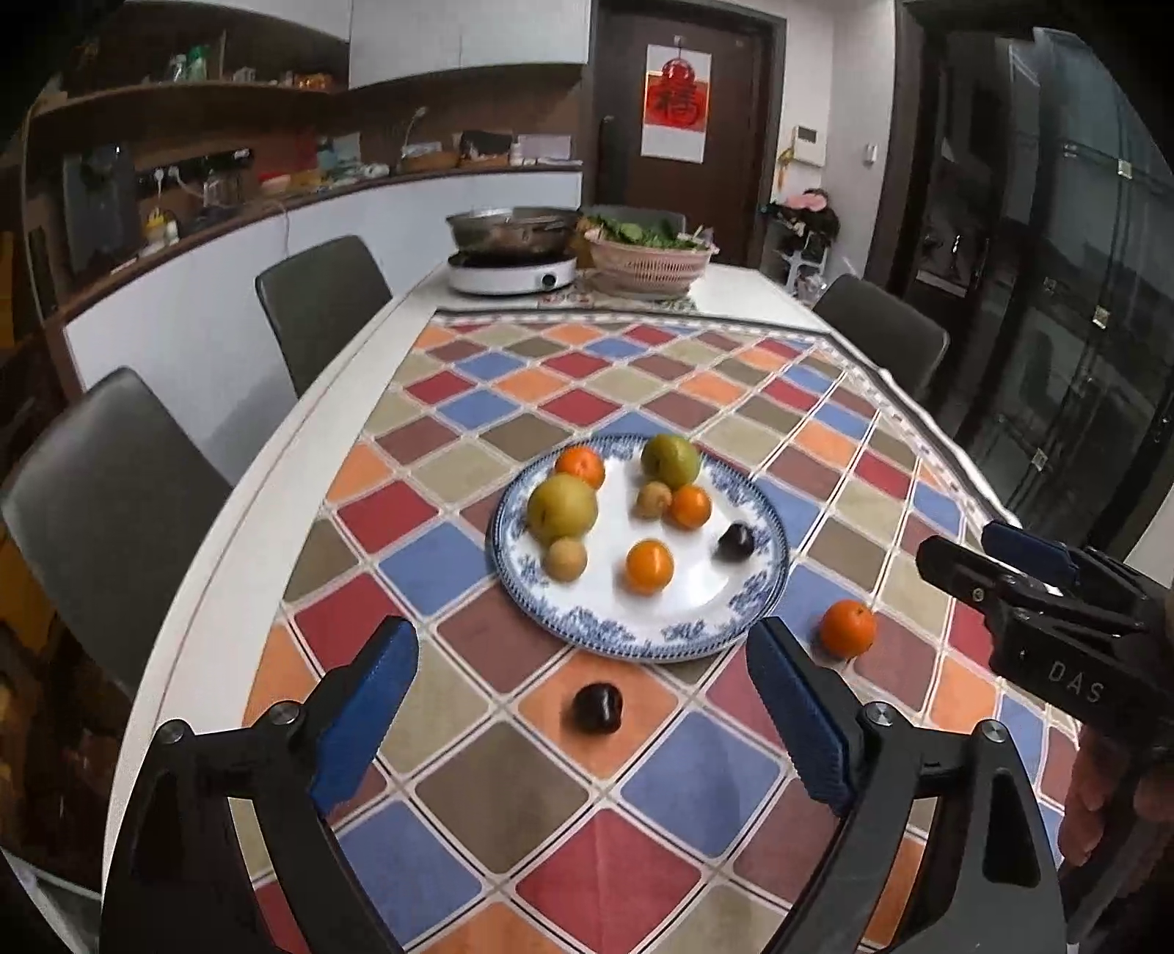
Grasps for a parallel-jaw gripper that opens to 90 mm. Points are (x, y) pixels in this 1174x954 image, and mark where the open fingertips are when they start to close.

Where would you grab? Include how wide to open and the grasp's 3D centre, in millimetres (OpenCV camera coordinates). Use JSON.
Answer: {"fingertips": [[798, 610], [882, 667]], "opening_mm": 76, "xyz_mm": [174, 95, 257]}

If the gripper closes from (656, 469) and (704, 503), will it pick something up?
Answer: No

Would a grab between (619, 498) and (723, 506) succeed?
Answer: Yes

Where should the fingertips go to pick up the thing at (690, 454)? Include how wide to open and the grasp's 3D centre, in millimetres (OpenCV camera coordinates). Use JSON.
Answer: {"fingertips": [[624, 478], [718, 495]], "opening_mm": 76, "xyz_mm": [71, -9, 351]}

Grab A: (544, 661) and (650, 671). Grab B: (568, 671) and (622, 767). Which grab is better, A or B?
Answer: B

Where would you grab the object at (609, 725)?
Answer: [[553, 706], [639, 721]]

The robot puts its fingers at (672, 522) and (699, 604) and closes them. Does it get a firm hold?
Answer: No

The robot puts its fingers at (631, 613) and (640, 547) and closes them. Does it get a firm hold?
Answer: Yes

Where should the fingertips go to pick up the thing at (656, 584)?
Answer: [[608, 570], [685, 588]]

